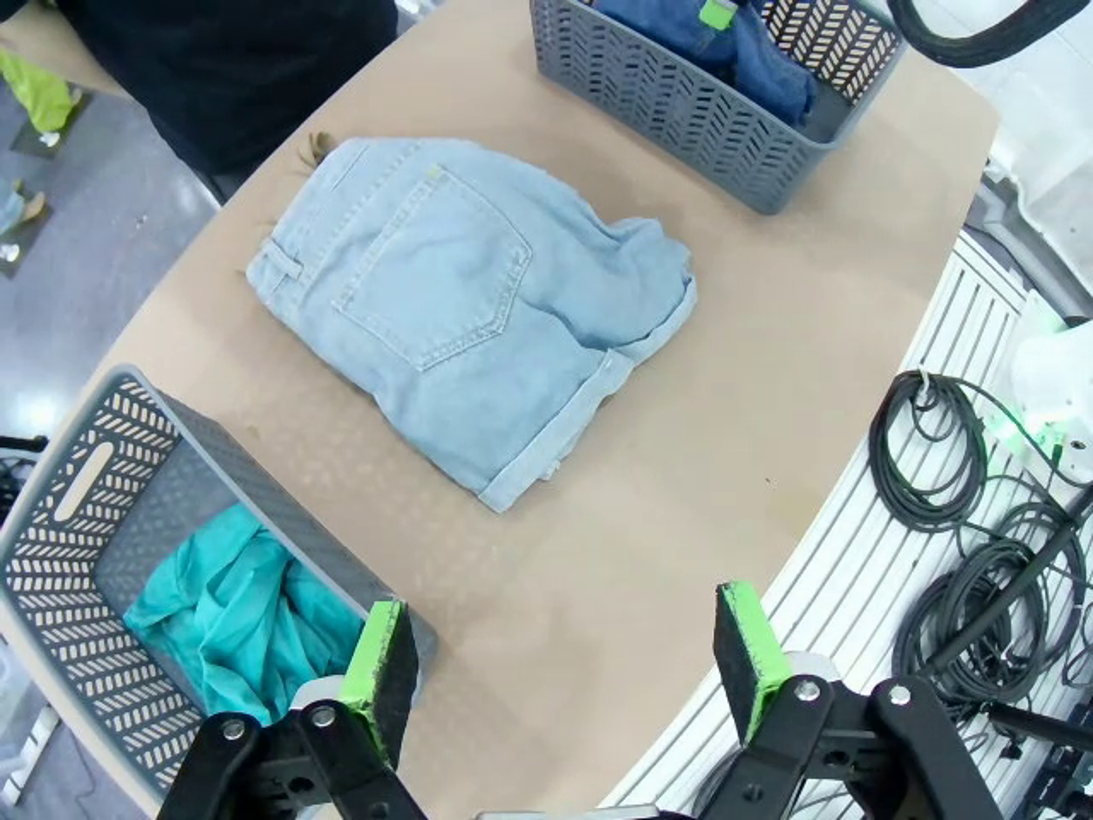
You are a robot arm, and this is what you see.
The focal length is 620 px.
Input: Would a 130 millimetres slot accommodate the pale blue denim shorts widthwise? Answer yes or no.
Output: No.
